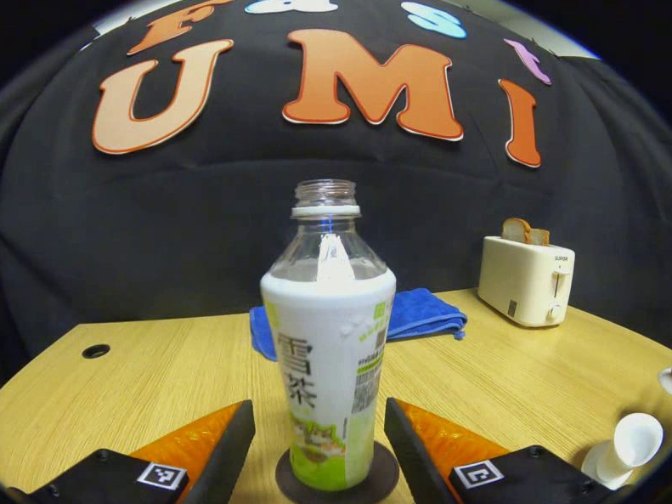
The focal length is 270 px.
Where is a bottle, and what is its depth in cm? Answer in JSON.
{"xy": [330, 282], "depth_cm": 8.7}
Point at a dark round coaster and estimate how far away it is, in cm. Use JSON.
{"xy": [382, 480], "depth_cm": 13.4}
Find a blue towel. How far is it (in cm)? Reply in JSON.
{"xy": [424, 316], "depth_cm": 37.6}
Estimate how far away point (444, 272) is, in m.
0.521
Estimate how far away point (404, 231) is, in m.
0.466
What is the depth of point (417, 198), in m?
0.442
